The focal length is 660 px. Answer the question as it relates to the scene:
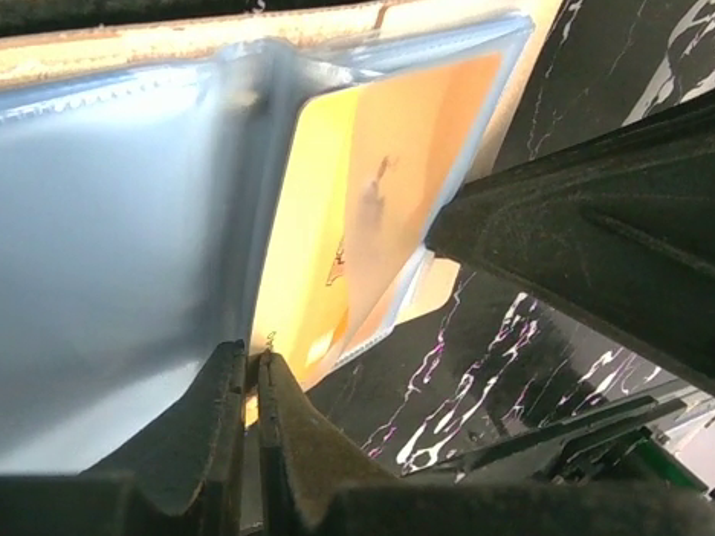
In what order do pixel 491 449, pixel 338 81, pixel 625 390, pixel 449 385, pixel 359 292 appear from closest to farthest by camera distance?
1. pixel 338 81
2. pixel 359 292
3. pixel 449 385
4. pixel 491 449
5. pixel 625 390

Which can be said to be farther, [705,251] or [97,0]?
[705,251]

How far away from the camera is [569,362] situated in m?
0.344

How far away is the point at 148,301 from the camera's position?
12.7cm

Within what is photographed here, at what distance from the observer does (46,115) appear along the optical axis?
0.298 feet

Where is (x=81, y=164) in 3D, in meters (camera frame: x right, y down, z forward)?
(-0.043, -0.016, 0.099)

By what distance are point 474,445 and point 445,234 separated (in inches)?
7.95

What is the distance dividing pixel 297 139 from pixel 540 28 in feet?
0.225

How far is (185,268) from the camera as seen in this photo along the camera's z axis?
0.420 feet

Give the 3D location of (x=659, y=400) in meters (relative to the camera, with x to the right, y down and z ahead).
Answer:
(0.226, 0.102, 0.535)

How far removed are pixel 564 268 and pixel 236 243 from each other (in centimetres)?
8.0

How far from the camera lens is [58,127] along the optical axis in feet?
0.306

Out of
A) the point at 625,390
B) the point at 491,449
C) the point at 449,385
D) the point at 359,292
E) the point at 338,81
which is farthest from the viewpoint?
the point at 625,390

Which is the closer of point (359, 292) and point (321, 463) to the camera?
point (321, 463)

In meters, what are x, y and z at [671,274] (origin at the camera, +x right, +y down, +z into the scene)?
(0.069, 0.002, 0.159)

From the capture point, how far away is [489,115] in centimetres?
15.7

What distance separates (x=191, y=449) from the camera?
0.279 ft

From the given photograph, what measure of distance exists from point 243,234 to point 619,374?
1.143 feet

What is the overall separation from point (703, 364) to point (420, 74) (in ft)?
0.299

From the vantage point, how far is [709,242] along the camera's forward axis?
154 millimetres

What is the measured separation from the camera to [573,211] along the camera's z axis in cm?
16.0

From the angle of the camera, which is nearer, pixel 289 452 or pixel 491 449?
pixel 289 452
